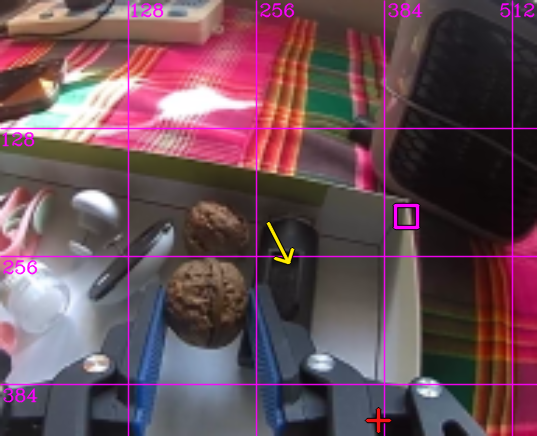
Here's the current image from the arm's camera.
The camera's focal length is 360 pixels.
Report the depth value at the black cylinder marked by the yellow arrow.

14.1 cm

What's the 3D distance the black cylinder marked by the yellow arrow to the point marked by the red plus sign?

7.8 cm

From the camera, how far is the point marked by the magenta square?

14.6 cm

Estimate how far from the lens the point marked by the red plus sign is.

7.1 cm

